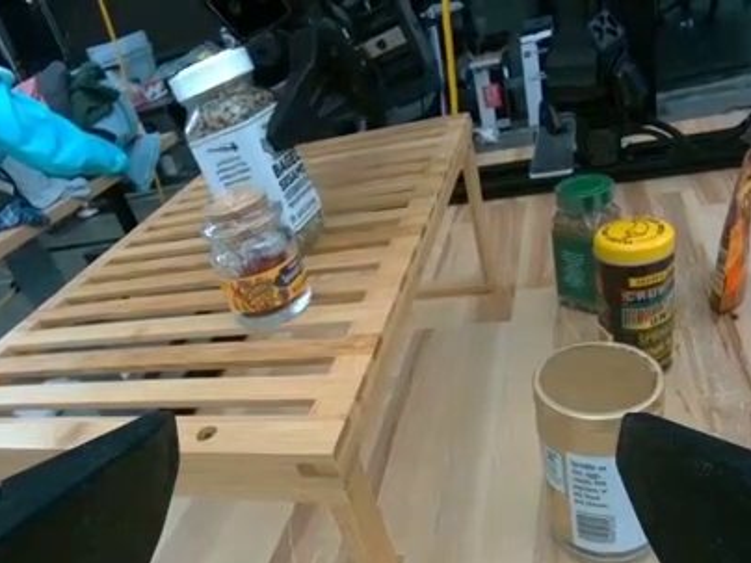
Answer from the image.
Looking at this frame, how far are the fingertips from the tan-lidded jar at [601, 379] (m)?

0.243 m

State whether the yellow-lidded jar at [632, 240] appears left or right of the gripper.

Right

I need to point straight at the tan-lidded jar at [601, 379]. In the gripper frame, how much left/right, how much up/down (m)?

0.126 m right, 0.072 m down

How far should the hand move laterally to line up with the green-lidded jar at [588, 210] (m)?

0.177 m right

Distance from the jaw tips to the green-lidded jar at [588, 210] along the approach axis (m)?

0.371 m

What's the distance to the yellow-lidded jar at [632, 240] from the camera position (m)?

0.375 m

